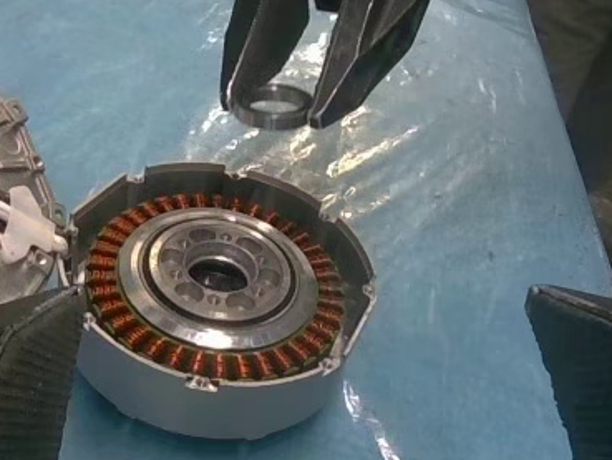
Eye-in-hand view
[INFO] point (55, 357) distance to camera: 3.4 inches
[INFO] farther target (point (569, 14), point (350, 259)): point (569, 14)
[INFO] point (471, 304) depth from viewpoint: 9.7 inches
